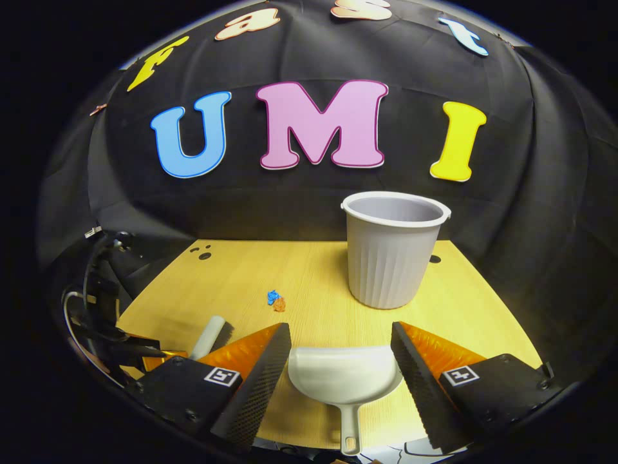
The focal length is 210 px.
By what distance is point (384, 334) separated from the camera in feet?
1.16

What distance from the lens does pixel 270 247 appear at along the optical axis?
0.73 meters

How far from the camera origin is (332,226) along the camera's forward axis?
689 mm

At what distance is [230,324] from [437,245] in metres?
0.73

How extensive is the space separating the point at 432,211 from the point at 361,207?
169 millimetres

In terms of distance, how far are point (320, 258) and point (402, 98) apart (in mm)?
616

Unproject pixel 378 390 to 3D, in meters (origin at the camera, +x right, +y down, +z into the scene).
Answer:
(0.100, 0.298, 0.229)

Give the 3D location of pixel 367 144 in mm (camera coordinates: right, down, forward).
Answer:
(156, -285, 518)

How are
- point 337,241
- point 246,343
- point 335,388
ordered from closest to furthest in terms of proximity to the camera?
point 246,343, point 335,388, point 337,241

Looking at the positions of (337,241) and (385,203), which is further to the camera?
(337,241)

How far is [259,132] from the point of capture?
1.765 feet

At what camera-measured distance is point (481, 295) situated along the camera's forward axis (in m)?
0.38

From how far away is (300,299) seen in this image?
1.588ft

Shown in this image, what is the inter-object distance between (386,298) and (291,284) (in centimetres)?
25.5

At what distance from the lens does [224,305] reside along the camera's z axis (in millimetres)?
467

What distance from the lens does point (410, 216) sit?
0.47m

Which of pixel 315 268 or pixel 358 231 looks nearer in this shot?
pixel 358 231
